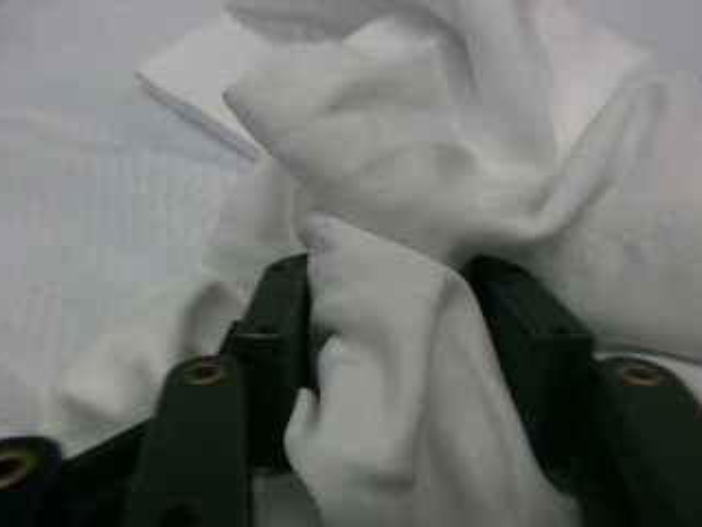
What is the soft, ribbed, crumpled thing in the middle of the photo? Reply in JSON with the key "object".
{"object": "white cloth"}
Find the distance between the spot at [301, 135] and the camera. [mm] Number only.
93
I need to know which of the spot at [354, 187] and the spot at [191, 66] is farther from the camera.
spot at [191, 66]
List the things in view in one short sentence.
In view are crumpled white fabric, a pale textured surface, and dark gripper fingers with brass-coloured rings.
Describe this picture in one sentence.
A close-up shows a robot gripper's dark jaws around a fold of crumpled white fabric, with more pale fabric spread out behind it.
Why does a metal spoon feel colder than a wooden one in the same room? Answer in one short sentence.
Metal conducts heat away from your hand faster than wood does.
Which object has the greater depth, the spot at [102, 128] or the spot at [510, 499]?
spot at [102, 128]
